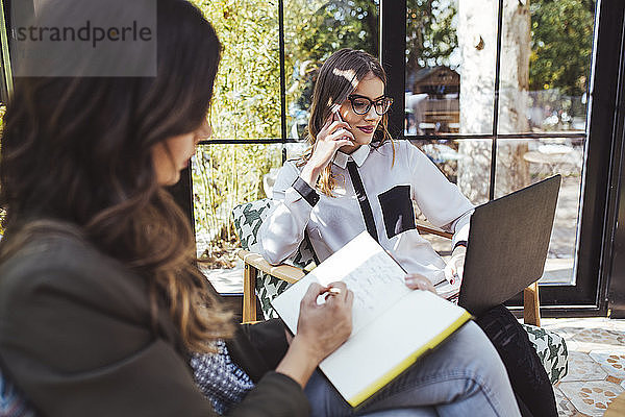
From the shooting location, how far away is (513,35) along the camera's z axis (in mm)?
2422

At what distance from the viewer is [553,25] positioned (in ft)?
8.09

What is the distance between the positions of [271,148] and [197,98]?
5.51ft

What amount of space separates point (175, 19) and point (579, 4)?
90.5 inches

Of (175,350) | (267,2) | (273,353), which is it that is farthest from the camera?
(267,2)

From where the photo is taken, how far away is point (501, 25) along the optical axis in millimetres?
2398

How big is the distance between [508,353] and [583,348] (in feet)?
4.11

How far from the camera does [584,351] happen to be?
235cm

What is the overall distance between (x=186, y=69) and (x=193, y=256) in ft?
1.35

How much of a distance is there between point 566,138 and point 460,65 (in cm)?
64

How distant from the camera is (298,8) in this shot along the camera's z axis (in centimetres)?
233

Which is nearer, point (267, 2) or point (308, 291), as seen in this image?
point (308, 291)

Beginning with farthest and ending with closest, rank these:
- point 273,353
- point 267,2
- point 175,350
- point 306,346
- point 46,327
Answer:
point 267,2 → point 273,353 → point 306,346 → point 175,350 → point 46,327

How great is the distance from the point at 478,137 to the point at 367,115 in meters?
0.99

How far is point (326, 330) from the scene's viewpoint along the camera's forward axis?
3.23 feet

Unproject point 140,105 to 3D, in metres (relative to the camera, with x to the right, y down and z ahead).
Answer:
(-0.24, -0.14, 0.71)

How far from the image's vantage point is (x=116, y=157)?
705mm

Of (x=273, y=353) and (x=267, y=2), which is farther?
(x=267, y=2)

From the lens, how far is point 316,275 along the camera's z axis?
124 cm

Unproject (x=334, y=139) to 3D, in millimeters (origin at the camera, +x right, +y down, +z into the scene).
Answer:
(73, -227, 1694)

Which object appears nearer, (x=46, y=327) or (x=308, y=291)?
(x=46, y=327)

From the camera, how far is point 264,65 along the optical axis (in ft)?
7.80

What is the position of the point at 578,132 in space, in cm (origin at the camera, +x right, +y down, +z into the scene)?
(129, -37, 251)
